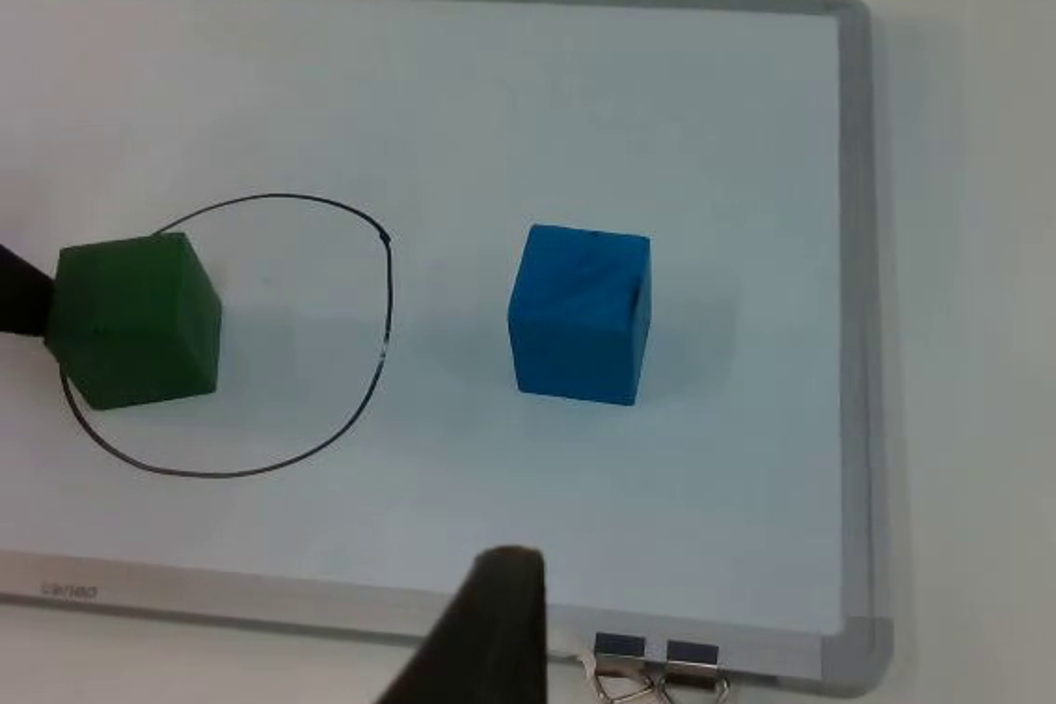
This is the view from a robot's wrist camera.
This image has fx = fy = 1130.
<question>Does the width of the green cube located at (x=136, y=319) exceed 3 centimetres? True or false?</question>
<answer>true</answer>
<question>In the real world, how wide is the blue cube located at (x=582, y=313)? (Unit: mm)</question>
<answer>58 millimetres</answer>
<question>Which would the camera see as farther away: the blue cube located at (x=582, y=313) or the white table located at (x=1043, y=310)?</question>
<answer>the white table</answer>
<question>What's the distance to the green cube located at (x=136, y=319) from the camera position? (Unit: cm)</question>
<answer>43.9 centimetres</answer>
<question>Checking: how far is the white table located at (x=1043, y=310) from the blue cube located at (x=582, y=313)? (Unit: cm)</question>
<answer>21.0 centimetres</answer>
